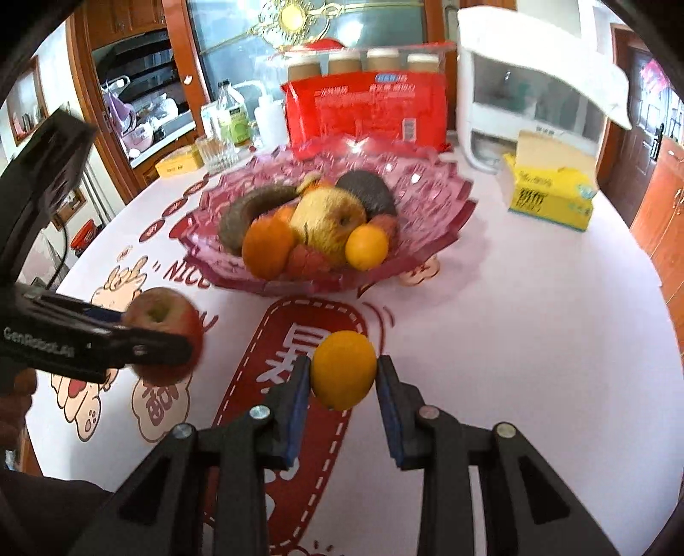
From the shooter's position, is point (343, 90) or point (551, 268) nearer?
point (551, 268)

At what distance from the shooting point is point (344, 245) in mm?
206

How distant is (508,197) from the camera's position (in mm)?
276

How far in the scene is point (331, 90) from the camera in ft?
1.085

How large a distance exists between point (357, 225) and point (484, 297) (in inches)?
5.04

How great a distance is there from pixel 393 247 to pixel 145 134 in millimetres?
1665

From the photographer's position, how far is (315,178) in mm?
269

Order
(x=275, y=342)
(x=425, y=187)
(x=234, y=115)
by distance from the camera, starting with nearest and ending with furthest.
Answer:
1. (x=275, y=342)
2. (x=425, y=187)
3. (x=234, y=115)

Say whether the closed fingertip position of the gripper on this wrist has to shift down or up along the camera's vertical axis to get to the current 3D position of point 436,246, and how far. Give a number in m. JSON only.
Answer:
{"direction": "up", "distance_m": 0.066}

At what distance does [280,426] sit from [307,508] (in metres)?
0.106

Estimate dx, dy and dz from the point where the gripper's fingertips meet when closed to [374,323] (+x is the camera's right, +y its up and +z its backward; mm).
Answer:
(24, 14, -77)

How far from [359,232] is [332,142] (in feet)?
0.645

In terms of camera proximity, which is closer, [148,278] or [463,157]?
[148,278]

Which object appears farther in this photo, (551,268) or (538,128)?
(538,128)

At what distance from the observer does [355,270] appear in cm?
21.0

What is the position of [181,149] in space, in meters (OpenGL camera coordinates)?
(-0.469, 0.422, -0.567)

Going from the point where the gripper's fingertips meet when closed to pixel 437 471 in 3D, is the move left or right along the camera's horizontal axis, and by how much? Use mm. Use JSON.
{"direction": "right", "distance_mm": 23}

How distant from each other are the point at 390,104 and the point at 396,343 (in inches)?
15.01

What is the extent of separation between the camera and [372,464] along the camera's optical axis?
0.140 m

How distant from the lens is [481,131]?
295mm

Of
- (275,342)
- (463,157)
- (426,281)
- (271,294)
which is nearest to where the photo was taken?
(271,294)

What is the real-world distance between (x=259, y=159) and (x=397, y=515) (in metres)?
0.389

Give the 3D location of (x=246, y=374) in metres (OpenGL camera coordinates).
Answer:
(-0.076, -0.063, -0.189)

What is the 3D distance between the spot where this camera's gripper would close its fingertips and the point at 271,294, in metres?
0.058

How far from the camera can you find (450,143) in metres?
0.429

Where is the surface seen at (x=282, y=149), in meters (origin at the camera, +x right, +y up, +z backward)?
(-0.081, 0.196, -0.307)

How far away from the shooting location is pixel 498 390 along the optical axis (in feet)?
0.513
